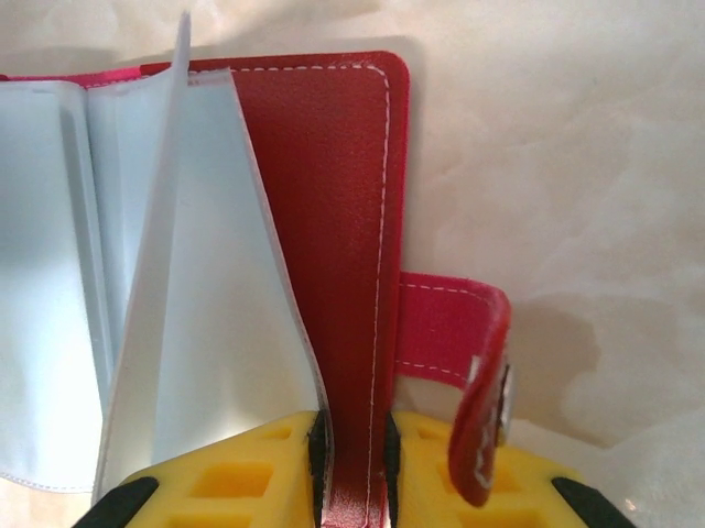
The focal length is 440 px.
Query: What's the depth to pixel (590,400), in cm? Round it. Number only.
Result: 8
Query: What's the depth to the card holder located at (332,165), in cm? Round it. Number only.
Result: 9
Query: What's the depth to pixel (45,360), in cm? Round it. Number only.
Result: 10
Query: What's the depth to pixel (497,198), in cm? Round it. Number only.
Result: 8
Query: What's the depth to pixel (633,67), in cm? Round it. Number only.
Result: 7
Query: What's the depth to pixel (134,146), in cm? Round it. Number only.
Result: 9
